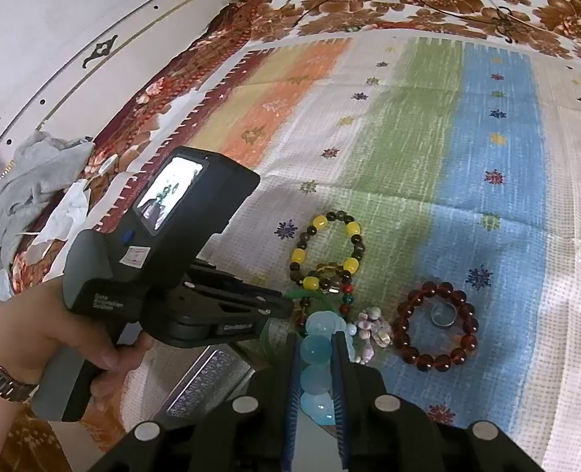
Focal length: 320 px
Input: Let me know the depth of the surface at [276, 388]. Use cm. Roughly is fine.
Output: 8 cm
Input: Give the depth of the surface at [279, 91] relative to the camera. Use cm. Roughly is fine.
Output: 50 cm
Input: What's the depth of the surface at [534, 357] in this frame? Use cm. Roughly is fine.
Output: 17 cm
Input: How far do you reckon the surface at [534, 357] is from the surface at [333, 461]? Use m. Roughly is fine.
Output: 0.17 m
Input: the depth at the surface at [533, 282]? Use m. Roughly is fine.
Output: 0.20 m
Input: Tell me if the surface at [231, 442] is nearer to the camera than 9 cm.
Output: yes
